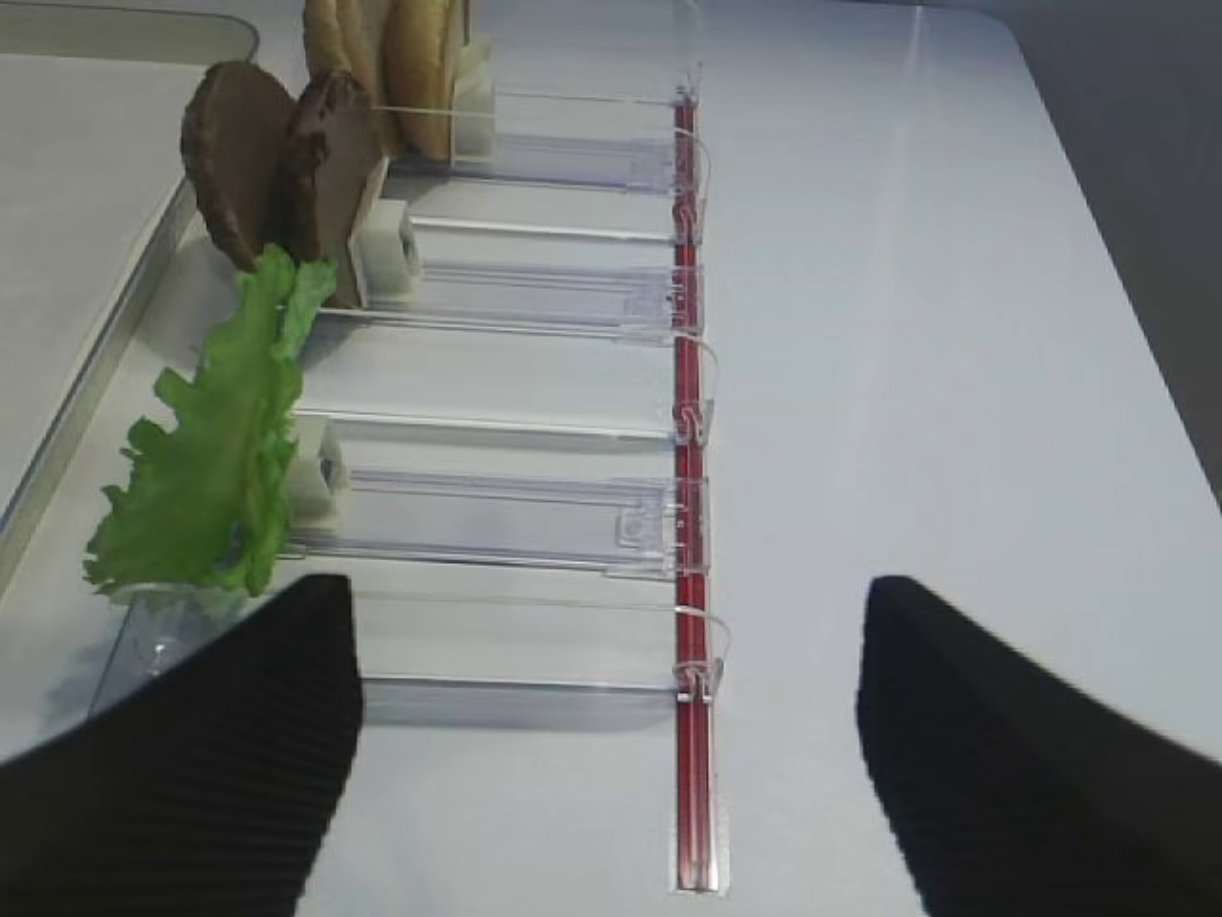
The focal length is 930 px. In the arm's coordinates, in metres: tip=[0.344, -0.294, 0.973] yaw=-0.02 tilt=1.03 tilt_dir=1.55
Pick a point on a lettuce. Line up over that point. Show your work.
Lettuce: at (201, 511)
Where the gripper would land: (607, 900)
Offset right in the picture ≈ -0.107 m
Offset up in the picture ≈ 0.078 m
Picture right, in the arm's axes = (cos(yaw), sin(yaw)) = (cos(-0.02), sin(-0.02)) = (1.000, -0.020)
Picture up, in the arm's axes = (-sin(yaw), cos(yaw)) = (0.020, 1.000)
Move = offset right * picture right + offset up * picture up = -0.107 * (1.000, -0.020) + 0.078 * (0.020, 1.000) = (-0.105, 0.080) m
Goal = tip + move = (0.344, -0.294) + (-0.105, 0.080) = (0.239, -0.214) m
Length of the move = sqrt((-0.105)^2 + 0.080^2) = 0.132 m
Lined up to begin with (within 0.02 m)? 0.132 >= 0.02, so no
